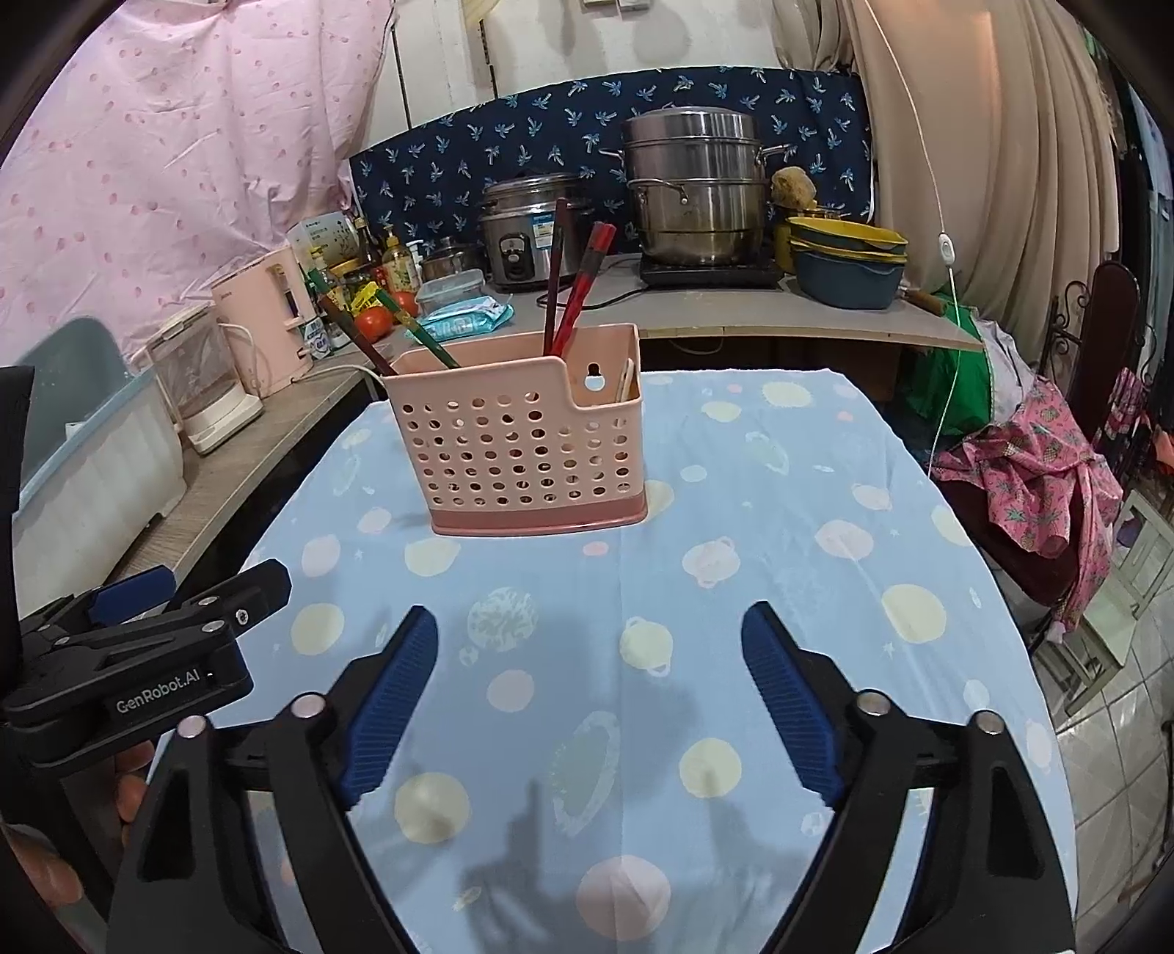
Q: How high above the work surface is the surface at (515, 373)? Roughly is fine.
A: 5 inches.
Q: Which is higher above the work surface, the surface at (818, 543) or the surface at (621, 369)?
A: The surface at (621, 369).
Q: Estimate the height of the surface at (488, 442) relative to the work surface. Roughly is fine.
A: 3 inches.
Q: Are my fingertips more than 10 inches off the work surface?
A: No.
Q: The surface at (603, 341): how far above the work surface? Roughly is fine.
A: 5 inches.
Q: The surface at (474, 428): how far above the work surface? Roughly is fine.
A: 4 inches.
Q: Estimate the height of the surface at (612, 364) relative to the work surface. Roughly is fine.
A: 4 inches.
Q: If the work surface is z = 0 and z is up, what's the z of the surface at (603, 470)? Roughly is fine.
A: 2 inches.
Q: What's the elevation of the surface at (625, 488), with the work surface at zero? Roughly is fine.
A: 1 inch.
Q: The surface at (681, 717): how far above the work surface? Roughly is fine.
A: 0 inches.
